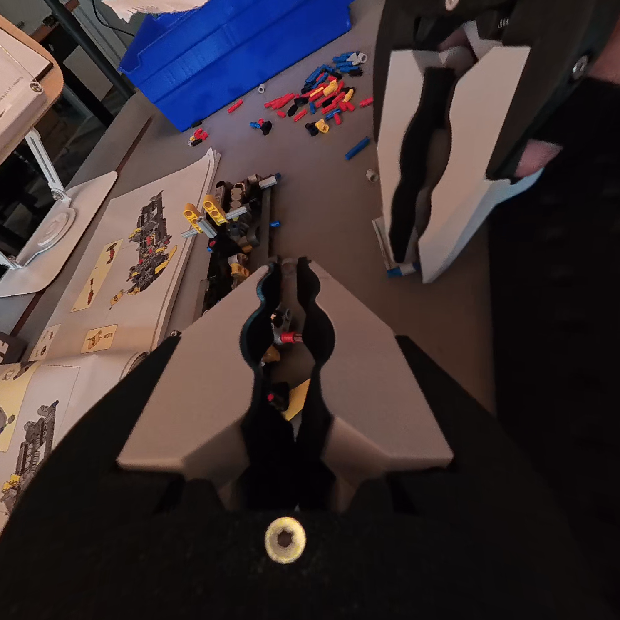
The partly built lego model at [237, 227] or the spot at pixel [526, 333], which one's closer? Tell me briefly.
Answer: The spot at pixel [526, 333] is closer to the camera.
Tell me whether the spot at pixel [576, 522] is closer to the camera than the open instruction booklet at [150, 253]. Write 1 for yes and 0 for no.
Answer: 1
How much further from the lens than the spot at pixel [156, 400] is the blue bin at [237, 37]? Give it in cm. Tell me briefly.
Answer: It's 31.6 centimetres deeper.
